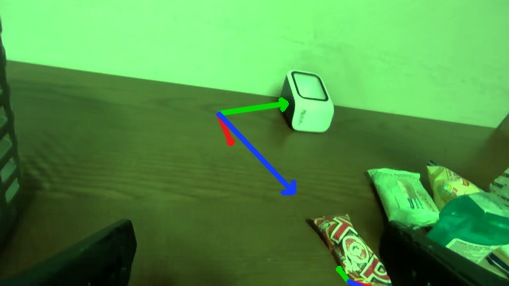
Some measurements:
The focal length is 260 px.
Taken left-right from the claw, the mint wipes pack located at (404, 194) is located 0.210 metres to the right.
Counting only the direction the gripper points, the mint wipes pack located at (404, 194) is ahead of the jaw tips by 0.223 metres.
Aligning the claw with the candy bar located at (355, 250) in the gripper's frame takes 0.106 metres to the right and 0.153 metres down.
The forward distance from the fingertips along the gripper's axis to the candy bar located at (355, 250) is 0.127 metres.
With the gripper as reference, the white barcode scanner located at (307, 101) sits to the right.
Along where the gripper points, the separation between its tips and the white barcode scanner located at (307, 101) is 0.414 metres.
